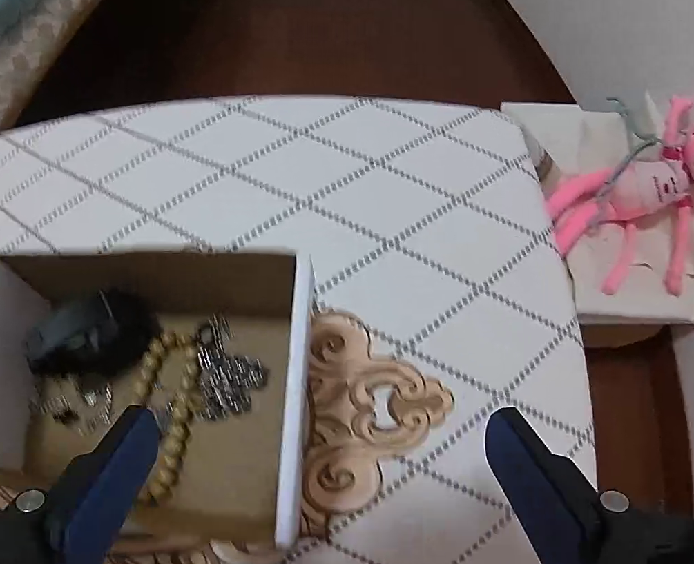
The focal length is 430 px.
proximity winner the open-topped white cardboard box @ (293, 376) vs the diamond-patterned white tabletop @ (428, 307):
The open-topped white cardboard box
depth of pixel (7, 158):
28.9 cm
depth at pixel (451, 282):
25.5 cm
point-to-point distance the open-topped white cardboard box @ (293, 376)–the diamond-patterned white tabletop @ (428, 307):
11.5 cm
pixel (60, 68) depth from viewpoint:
101.4 cm
